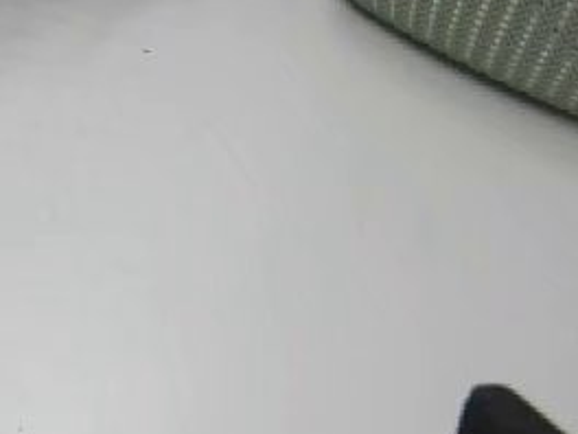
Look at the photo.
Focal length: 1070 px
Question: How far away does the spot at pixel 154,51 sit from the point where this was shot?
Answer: Around 0.48 metres.

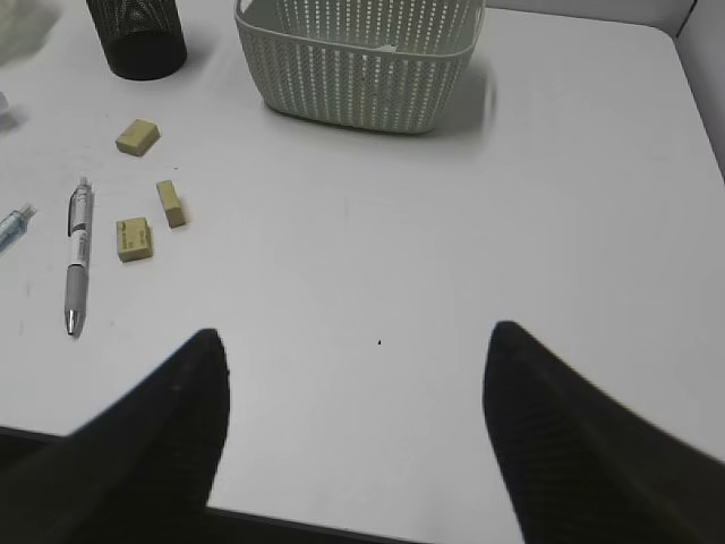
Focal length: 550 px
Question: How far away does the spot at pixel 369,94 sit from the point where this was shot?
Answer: Around 0.47 metres.

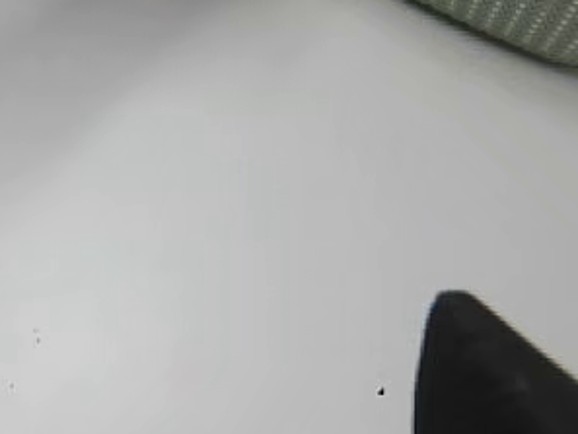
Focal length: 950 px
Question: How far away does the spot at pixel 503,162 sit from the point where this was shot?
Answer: Around 0.45 metres.

